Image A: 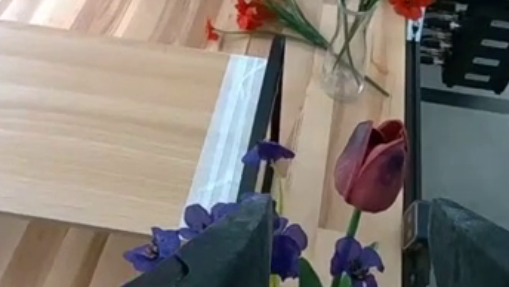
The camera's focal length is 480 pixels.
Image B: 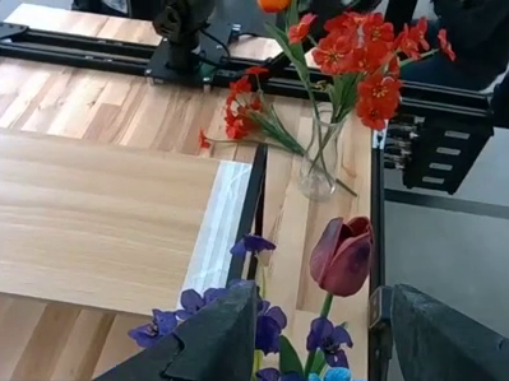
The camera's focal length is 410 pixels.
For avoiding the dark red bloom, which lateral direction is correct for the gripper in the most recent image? Left.
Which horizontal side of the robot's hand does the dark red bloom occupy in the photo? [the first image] Right.
